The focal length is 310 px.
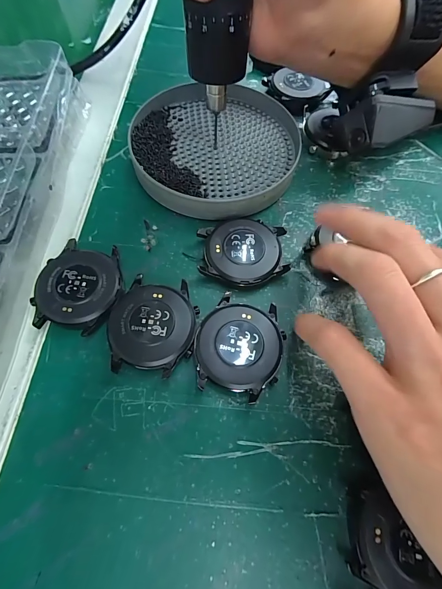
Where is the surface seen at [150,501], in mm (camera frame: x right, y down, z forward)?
(-31, 90, 133)

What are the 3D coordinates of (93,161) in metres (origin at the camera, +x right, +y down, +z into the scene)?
(-0.090, -0.093, 0.215)

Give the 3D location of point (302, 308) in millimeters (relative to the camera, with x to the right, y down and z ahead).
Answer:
(47, 8, 176)

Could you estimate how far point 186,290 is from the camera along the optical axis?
0.550 feet

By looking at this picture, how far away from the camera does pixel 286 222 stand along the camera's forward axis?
20.0 cm

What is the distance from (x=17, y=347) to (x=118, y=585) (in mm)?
115

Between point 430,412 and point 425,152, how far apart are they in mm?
220

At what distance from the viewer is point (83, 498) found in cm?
13.2

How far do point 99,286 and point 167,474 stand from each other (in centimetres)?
9.8

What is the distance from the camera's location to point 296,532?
13.1cm

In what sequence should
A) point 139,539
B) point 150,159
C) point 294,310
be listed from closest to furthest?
point 139,539 < point 294,310 < point 150,159

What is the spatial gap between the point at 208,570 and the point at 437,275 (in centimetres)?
14.6

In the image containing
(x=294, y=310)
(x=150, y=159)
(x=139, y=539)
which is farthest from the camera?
(x=150, y=159)

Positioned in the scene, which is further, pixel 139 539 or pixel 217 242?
pixel 217 242

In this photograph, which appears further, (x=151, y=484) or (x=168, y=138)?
(x=168, y=138)

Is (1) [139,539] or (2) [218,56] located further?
(2) [218,56]

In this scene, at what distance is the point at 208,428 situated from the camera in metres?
0.147

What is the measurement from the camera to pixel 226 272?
173mm

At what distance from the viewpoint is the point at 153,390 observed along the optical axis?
153mm

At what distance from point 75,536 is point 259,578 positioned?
7.7cm

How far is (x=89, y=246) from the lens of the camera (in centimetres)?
18.7

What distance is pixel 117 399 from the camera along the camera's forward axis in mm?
150

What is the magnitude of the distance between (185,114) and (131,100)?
0.176 ft
